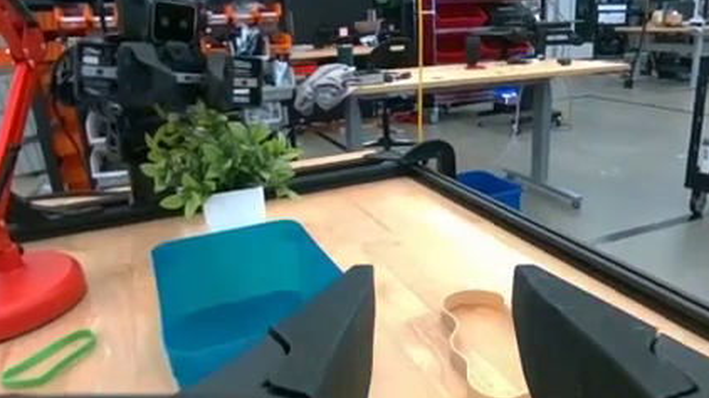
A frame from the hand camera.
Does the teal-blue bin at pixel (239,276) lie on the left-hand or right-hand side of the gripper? left
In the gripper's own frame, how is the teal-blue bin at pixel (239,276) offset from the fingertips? left by 5.8 in / down by 7.3 in / forward by 13.3 in
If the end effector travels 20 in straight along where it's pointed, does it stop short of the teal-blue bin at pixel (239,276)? no
